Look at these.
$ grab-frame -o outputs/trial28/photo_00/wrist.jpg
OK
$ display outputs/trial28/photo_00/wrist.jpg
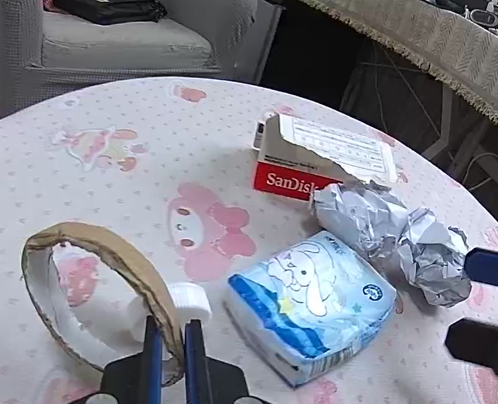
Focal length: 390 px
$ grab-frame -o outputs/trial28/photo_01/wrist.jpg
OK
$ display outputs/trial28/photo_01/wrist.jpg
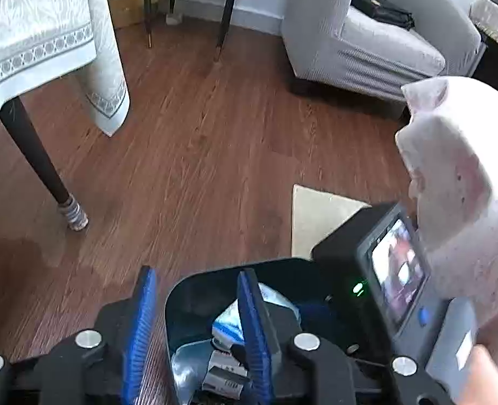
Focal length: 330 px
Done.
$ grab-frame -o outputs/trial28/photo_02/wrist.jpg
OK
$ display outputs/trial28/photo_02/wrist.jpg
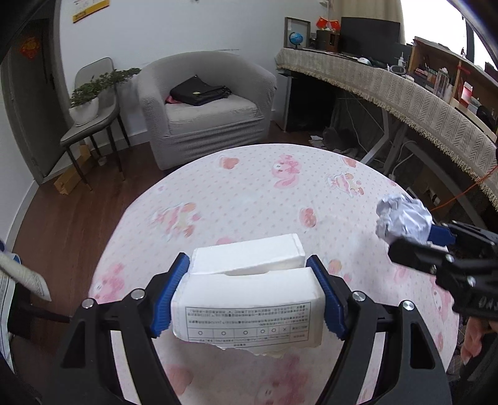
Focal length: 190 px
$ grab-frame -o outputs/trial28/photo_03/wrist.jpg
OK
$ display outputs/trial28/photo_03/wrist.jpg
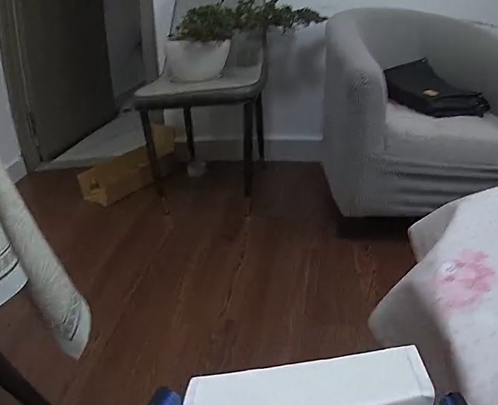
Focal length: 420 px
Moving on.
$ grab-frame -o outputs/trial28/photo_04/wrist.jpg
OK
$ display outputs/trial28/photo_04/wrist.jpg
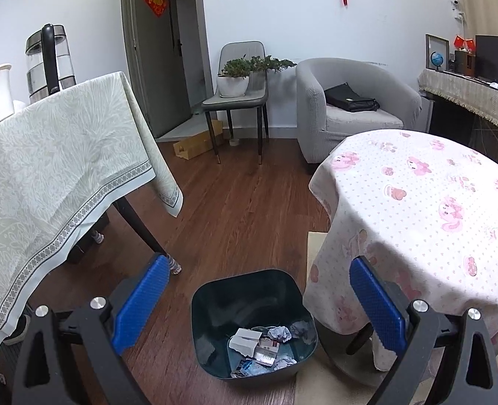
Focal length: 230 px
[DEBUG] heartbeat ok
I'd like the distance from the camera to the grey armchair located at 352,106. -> About 113.8 cm.
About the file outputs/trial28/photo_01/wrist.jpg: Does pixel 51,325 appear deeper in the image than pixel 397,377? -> Yes.
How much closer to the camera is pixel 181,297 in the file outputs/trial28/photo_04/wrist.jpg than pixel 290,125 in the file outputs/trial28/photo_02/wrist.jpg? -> 68.9 cm.
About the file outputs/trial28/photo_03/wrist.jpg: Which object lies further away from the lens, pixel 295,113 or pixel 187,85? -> Pixel 295,113.
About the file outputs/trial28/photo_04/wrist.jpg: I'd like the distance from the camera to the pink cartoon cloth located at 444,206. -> About 22.4 cm.
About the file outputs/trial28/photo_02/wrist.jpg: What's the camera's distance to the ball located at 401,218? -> About 10.4 cm.
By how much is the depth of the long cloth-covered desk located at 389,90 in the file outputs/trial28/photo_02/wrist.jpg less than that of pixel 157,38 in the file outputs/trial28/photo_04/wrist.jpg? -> 132.4 cm.
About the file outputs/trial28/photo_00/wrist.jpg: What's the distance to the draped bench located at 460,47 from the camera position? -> About 81.3 cm.
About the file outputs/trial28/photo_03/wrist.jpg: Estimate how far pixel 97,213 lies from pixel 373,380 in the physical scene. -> About 156.9 cm.
